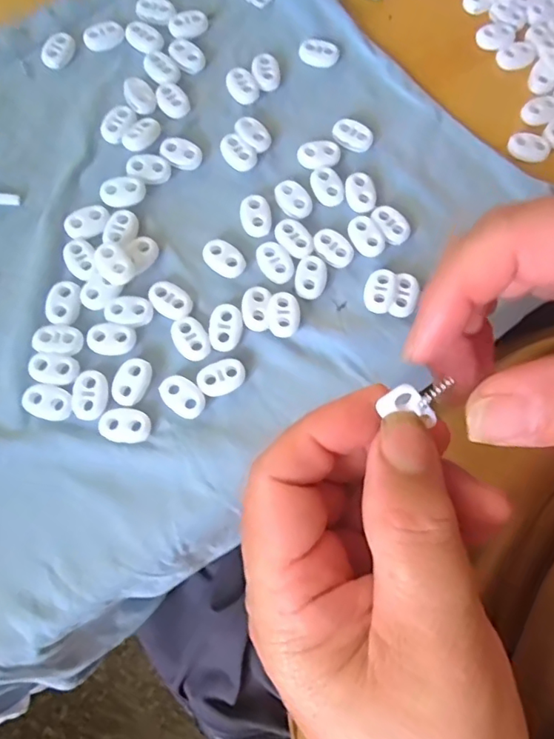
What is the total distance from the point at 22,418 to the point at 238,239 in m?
0.132

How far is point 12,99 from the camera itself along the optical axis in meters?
0.288

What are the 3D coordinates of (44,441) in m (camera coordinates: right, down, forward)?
(-0.103, 0.032, 0.236)

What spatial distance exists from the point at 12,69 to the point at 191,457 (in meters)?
0.238

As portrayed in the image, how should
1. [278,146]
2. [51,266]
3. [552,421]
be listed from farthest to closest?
[278,146] > [51,266] > [552,421]

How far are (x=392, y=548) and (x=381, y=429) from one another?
3.1 cm

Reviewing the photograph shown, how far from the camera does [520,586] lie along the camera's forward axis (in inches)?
7.32

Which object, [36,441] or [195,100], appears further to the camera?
[195,100]

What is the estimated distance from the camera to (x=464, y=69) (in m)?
0.307

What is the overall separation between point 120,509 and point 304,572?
0.123 metres

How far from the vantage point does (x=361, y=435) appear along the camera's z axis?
14.6cm

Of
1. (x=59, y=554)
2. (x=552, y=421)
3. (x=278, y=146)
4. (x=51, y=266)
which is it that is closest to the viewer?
(x=552, y=421)

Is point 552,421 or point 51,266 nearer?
point 552,421

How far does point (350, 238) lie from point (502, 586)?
0.169 meters

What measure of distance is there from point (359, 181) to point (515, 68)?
4.85 inches

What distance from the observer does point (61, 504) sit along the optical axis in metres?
0.228

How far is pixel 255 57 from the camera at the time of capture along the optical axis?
0.297 meters

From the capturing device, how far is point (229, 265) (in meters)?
0.261

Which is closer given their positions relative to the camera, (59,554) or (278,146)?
(59,554)

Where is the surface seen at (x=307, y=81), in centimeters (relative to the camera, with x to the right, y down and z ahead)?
(1.7, -16.2, 29.9)

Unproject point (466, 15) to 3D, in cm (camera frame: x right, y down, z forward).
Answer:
(11.3, -21.1, 31.6)

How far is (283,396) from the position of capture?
0.820 ft

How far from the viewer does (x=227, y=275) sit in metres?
0.262
